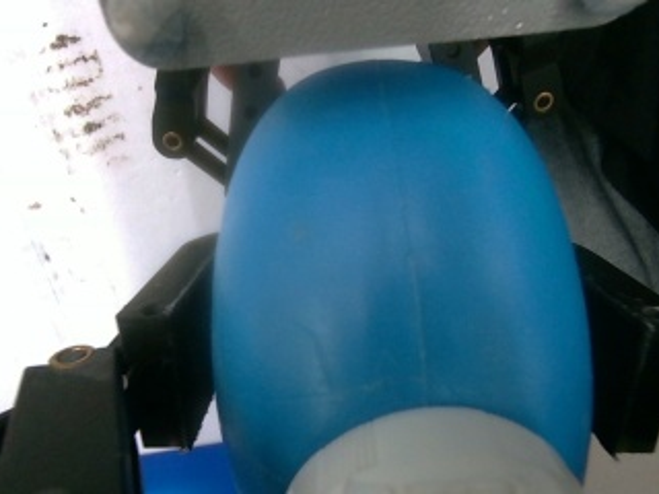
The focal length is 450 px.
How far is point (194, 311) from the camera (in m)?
0.08
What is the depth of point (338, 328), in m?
0.06
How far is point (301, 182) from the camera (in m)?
0.07
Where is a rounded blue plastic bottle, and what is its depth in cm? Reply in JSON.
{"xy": [400, 303], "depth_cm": 6.0}
